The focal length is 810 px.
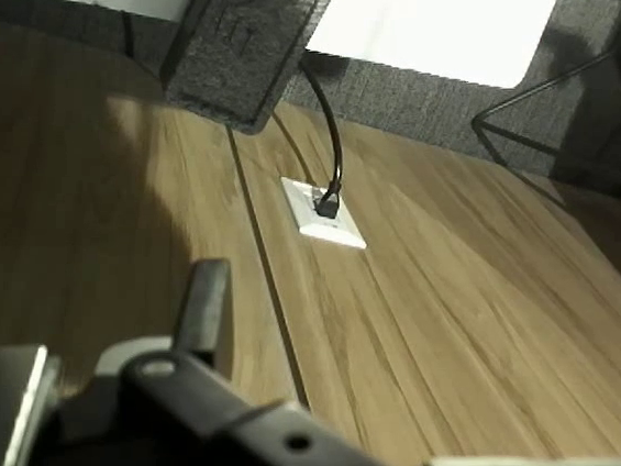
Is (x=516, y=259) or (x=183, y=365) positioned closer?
(x=183, y=365)

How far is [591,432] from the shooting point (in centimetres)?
72.9

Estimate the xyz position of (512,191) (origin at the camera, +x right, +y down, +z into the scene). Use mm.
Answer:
(332, -69, 1324)

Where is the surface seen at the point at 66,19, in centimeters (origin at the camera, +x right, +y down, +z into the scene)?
(-37.5, -32.9, 122.8)

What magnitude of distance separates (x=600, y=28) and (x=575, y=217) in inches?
13.24

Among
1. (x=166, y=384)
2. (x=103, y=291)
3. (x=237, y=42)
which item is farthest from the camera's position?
(x=103, y=291)

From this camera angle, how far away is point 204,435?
95mm

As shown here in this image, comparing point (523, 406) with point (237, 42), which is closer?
point (237, 42)

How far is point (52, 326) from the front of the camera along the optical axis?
603 millimetres

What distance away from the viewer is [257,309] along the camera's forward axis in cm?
72.0

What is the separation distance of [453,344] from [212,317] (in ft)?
2.237

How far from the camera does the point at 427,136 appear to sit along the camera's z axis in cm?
141.3

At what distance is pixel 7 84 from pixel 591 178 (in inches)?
40.78

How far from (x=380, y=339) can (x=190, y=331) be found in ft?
2.072

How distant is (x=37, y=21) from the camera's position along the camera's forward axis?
1227 millimetres

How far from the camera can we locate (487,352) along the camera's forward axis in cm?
79.7

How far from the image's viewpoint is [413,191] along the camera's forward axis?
3.783 ft

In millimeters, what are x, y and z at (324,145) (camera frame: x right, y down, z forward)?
(21, -130, 1190)

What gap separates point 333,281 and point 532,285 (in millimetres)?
306

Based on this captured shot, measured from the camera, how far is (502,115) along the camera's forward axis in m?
1.418

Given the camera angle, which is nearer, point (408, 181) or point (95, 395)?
point (95, 395)

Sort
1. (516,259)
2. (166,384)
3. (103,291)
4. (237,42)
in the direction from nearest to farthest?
(166,384), (237,42), (103,291), (516,259)

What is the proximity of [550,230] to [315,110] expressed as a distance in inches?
16.60
